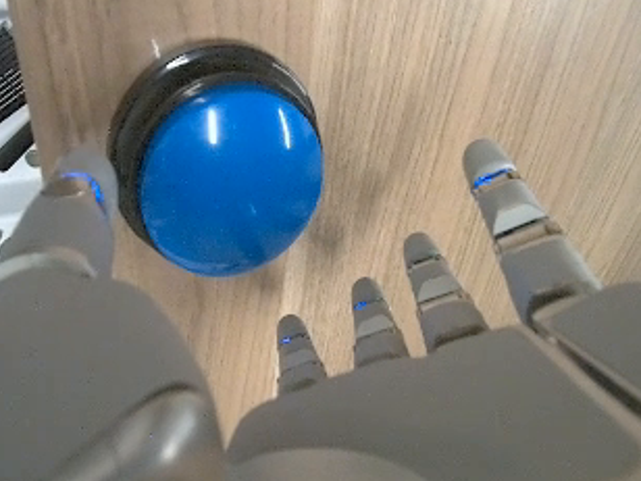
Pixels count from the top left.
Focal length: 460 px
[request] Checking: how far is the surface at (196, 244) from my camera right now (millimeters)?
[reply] 171 mm from the camera.
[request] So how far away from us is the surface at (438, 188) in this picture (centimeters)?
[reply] Close to 26.6 cm.
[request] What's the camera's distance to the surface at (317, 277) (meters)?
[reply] That's 0.258 m.
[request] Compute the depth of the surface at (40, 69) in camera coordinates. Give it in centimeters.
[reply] Approximately 14.7 cm.
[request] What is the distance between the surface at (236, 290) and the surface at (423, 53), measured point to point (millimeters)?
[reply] 136 mm or so.
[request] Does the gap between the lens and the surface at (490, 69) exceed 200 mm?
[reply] yes
